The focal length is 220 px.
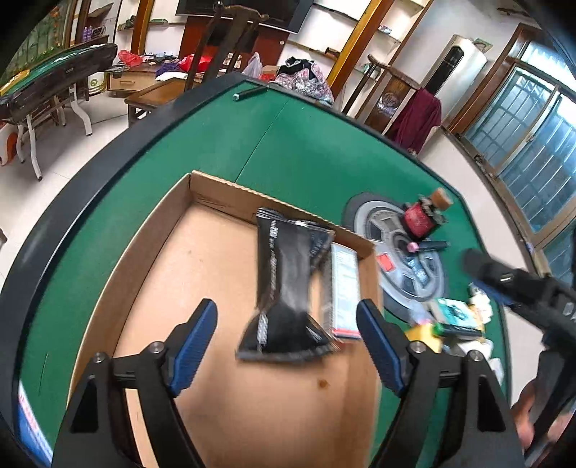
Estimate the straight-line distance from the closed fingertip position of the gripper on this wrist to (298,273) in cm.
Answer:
3.3

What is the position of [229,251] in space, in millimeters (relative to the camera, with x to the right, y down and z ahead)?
(-52, 8, 195)

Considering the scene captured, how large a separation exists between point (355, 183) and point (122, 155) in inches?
13.44

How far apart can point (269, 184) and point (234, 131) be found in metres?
0.125

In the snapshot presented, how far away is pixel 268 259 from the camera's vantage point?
0.170 metres

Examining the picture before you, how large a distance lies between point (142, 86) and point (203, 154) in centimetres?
209.8

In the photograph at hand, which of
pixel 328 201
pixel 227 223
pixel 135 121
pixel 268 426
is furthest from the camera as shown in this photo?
pixel 135 121

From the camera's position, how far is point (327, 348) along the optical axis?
0.137 metres

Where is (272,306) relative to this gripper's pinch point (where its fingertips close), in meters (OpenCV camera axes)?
(-0.009, 0.007, 0.011)

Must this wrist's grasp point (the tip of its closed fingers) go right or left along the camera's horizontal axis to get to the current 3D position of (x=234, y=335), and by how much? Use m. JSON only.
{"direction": "left", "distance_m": 0.039}

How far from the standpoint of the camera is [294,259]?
0.548ft

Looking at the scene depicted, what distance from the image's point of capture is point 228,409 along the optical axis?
121mm

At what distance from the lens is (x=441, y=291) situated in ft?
0.916

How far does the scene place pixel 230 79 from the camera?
16.92 inches

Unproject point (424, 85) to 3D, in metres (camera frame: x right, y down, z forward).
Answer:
(1.122, -1.276, 1.197)

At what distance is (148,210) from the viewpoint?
18.5cm

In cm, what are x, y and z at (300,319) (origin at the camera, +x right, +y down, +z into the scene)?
(0.8, 5.0, 13.8)

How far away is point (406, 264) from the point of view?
27.7 centimetres

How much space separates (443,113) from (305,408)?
2102mm

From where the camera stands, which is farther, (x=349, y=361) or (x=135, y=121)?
(x=135, y=121)

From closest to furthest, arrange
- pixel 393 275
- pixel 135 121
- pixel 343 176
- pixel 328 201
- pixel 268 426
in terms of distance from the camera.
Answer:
pixel 268 426 → pixel 393 275 → pixel 328 201 → pixel 343 176 → pixel 135 121

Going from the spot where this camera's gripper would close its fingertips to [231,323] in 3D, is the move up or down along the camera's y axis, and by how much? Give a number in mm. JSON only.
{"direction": "down", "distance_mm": 27}

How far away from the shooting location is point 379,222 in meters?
0.303

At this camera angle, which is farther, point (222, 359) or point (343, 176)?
point (343, 176)

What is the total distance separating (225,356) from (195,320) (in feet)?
0.248

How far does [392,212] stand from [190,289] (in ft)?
1.032
